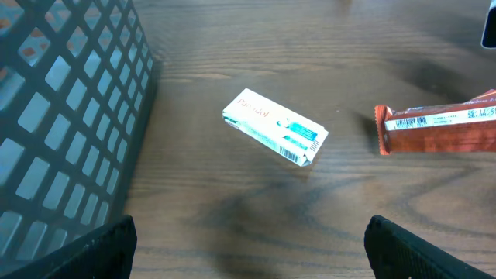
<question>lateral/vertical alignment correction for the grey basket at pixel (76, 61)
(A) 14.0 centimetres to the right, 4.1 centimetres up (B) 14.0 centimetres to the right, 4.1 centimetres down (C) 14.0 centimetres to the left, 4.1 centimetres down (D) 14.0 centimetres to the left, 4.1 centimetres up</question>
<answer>(D)</answer>
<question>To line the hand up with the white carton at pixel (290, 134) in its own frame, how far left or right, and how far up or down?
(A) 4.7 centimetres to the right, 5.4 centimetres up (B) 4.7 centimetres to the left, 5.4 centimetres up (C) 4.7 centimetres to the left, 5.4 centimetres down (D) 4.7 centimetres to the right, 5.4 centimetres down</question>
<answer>(D)</answer>
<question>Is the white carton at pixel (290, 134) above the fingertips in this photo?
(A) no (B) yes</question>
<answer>(B)</answer>
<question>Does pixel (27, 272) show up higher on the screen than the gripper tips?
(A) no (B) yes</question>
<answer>(A)</answer>
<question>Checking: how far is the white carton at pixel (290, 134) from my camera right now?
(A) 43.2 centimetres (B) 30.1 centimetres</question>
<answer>(B)</answer>
